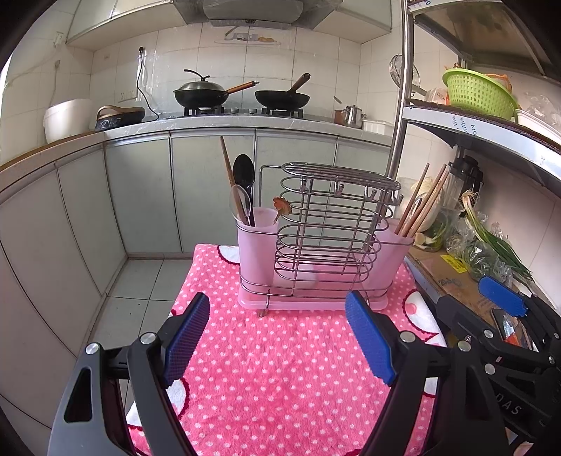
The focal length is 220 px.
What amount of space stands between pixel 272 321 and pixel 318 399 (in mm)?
152

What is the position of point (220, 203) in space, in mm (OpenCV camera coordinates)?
(-286, -168, 1024)

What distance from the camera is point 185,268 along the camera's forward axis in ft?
3.649

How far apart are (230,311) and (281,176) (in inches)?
30.87

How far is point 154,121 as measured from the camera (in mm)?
744

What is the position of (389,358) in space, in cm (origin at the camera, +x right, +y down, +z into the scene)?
(3.9, 4.3, 6.1)

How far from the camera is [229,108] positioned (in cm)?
124.6

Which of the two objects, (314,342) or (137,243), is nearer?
(314,342)

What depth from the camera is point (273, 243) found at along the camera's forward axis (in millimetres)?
298

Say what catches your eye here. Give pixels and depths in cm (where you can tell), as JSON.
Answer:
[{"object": "pink dotted towel", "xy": [281, 379], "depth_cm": 25.2}, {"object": "utensil holder", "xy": [316, 246]}]

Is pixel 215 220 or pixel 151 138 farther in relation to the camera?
pixel 215 220

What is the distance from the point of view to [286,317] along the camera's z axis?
34.9 cm

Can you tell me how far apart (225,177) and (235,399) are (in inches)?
35.76

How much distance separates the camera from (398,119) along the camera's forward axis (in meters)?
0.493

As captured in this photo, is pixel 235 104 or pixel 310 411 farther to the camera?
pixel 235 104

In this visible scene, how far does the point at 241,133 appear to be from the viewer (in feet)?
2.838

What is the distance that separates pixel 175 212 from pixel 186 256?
28.9cm

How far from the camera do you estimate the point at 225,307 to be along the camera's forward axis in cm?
35.3
